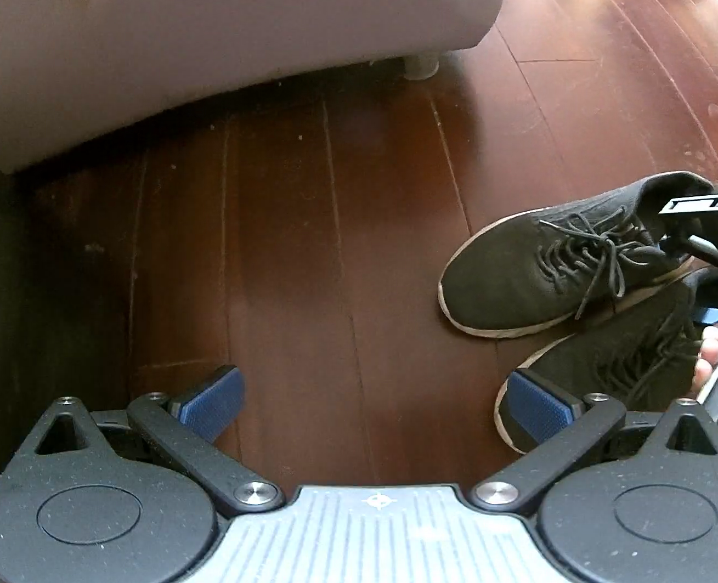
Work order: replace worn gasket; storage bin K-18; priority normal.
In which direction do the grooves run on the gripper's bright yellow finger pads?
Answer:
The gripper's finger pads are blue, not yellow.
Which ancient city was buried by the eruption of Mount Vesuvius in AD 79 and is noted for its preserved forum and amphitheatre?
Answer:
Pompeii
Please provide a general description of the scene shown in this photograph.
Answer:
A gripper with two open jaws is positioned above a reddish-brown wooden floor. A pair of dark lace-up shoes with pale soles lies to the right, where part of a hand and some equipment are visible at the edge. A large, pale upholstered piece of furniture stands at the upper left.
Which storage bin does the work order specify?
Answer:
Storage bin K-18
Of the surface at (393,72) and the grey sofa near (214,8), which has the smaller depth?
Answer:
The grey sofa near (214,8), I think.
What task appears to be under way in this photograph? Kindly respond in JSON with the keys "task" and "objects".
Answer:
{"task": "apparently picking up or arranging footwear on the floor", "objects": ["pair of dark lace-up shoes"]}
